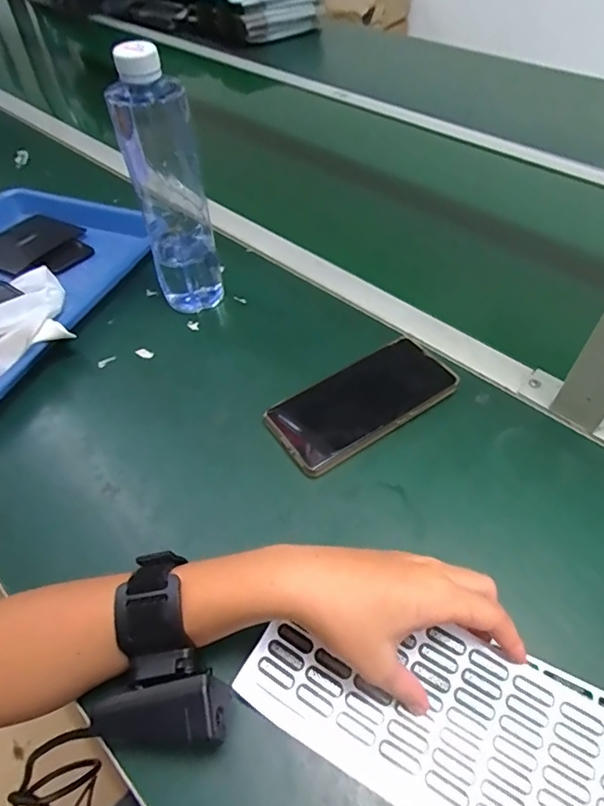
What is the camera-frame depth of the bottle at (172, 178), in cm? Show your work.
Edges: (129, 40), (206, 310)
Real span across the line of sight ≈ 25.7 cm
Span in pixels = sqrt((206 - 129)^2 + (310 - 40)^2) = 281 px
Focal length ≈ 490 px
Distance from the camera = focal length * real span / span in pixels = 490 * 25.7 / 281 = 44.8 cm
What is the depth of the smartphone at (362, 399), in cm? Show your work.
Edges: (284, 448), (434, 358)
Real span across the line of sight ≈ 15.3 cm
Span in pixels = sqrt((434 - 284)^2 + (448 - 358)^2) = 175 px
Distance from the camera = focal length * real span / span in pixels = 490 * 15.3 / 175 = 42.8 cm
